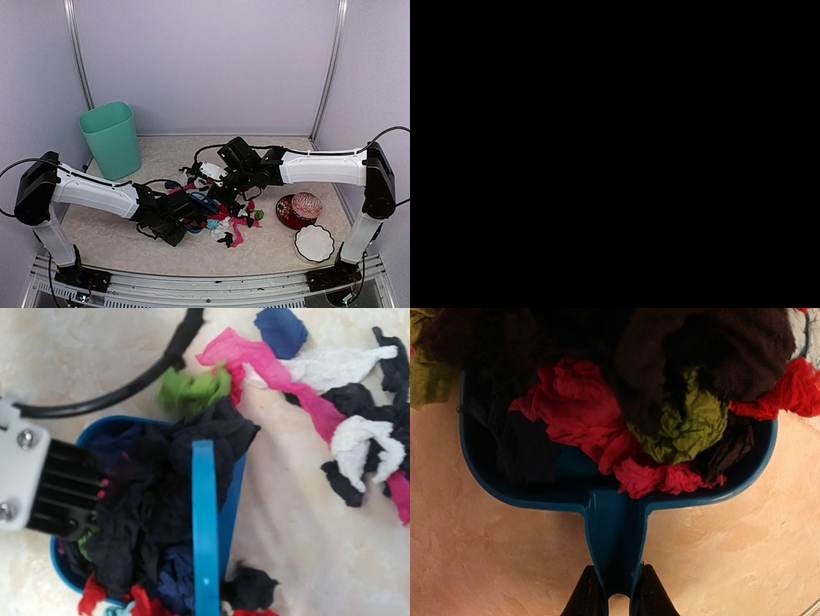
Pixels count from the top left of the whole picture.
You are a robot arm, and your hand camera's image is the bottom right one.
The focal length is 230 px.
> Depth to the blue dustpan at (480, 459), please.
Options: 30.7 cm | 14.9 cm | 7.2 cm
7.2 cm
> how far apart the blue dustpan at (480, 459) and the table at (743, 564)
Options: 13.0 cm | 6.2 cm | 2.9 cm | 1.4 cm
13.0 cm
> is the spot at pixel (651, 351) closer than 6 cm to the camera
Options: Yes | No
Yes
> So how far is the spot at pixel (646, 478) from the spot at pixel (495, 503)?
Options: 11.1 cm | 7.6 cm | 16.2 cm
7.6 cm
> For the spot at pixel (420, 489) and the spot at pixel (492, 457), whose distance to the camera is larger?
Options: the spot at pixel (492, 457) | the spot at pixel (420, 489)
the spot at pixel (420, 489)
